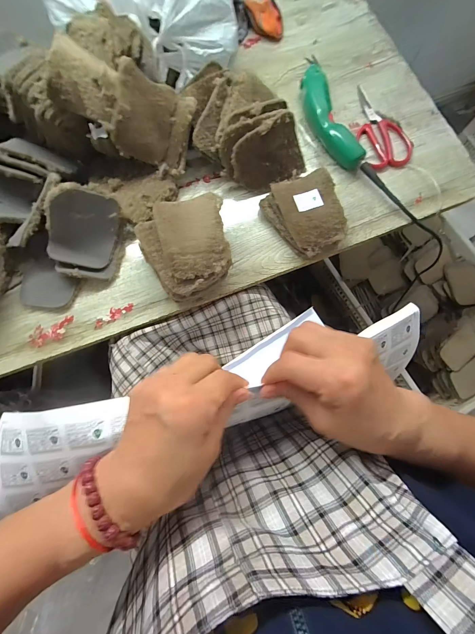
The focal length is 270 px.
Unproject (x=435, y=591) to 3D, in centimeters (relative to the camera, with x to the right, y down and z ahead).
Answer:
(10.1, 14.0, 13.9)

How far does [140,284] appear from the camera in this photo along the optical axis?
45.5cm

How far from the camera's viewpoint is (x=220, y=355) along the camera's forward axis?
465mm

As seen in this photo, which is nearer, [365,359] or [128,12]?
[365,359]

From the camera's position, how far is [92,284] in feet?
1.481

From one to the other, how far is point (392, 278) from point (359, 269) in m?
0.158

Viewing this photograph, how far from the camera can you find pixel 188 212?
40.5 cm

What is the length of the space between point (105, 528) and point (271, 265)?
0.390 metres

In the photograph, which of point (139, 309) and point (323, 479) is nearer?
point (323, 479)

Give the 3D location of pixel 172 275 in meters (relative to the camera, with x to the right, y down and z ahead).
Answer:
(-0.092, -0.059, 0.387)

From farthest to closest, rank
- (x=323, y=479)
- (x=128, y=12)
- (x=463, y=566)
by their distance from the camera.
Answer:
(x=128, y=12)
(x=323, y=479)
(x=463, y=566)

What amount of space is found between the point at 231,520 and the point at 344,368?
0.437 ft

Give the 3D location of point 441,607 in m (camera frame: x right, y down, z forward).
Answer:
(0.101, 0.143, 0.134)

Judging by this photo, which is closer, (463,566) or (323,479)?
(463,566)

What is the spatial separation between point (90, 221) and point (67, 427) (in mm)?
320

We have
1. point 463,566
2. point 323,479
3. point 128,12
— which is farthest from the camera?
point 128,12

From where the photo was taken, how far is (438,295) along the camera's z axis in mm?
852

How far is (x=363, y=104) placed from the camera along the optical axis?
0.535 meters

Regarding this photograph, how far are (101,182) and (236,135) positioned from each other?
233 millimetres

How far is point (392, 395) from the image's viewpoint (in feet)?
0.663

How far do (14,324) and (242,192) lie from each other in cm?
44.7

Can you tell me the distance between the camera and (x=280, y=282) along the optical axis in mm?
951

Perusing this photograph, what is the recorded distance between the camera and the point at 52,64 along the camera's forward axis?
36.0 cm
